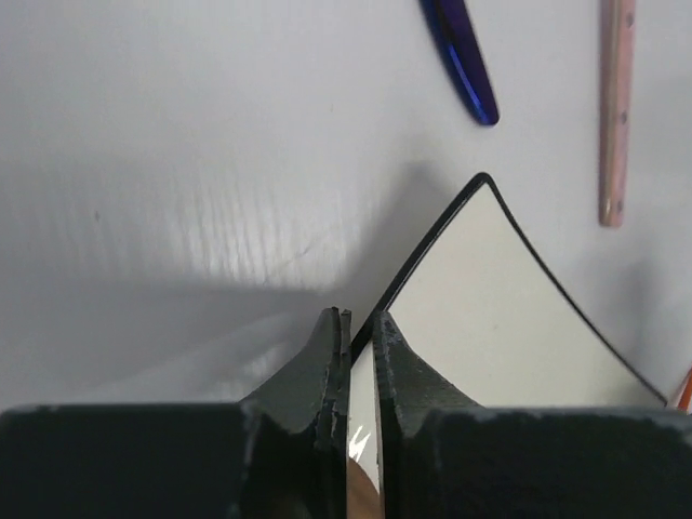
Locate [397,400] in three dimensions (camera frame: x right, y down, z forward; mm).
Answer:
(9, 23, 77)

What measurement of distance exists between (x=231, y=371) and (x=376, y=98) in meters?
0.11

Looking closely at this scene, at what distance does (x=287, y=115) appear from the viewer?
0.16 metres

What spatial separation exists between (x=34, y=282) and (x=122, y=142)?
43 mm

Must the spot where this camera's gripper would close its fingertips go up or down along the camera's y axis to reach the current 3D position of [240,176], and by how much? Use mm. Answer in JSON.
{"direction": "up", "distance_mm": 46}

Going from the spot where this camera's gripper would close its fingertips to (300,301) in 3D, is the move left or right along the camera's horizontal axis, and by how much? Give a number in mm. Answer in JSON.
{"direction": "left", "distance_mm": 23}

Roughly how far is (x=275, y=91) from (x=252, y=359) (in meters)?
0.09

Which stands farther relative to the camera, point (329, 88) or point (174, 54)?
point (329, 88)

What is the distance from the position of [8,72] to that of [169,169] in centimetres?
4.2

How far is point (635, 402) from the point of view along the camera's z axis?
28.6 centimetres

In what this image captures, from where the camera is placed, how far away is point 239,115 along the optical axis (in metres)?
0.15

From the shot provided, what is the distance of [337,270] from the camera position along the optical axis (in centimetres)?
17.1

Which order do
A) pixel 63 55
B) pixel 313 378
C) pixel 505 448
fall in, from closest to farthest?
pixel 505 448, pixel 313 378, pixel 63 55

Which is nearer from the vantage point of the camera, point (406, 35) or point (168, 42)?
point (168, 42)

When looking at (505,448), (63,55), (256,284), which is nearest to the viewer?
(505,448)

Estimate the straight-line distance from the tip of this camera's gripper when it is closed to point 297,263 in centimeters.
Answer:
3.4

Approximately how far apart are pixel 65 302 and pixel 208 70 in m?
0.08

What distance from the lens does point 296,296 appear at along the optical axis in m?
0.17

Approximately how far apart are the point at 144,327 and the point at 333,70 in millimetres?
105

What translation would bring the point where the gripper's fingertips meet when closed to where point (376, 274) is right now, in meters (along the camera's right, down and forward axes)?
(0.005, -0.014, 0.030)

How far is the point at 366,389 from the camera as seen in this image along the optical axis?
6.78 inches

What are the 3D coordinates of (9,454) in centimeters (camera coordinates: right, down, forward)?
(-2.3, 1.3, 3.2)

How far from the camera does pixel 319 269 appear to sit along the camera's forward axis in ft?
0.55

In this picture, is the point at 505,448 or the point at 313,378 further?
the point at 313,378

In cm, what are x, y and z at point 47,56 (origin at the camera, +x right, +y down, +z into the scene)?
(-7.4, -5.1, 12.1)

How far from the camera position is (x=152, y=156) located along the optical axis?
13.8cm

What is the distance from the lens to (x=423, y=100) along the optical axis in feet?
0.61
